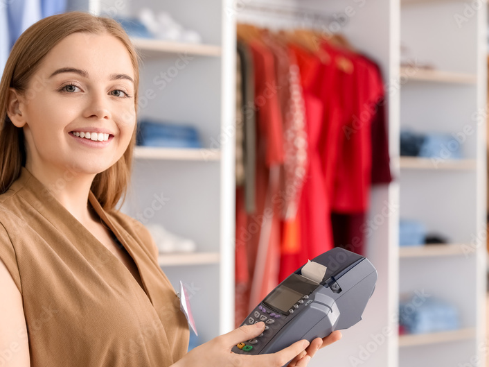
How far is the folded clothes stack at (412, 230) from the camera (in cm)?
307.0
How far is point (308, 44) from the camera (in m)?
2.87
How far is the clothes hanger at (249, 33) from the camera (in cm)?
274.2
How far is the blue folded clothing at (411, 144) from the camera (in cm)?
308.8
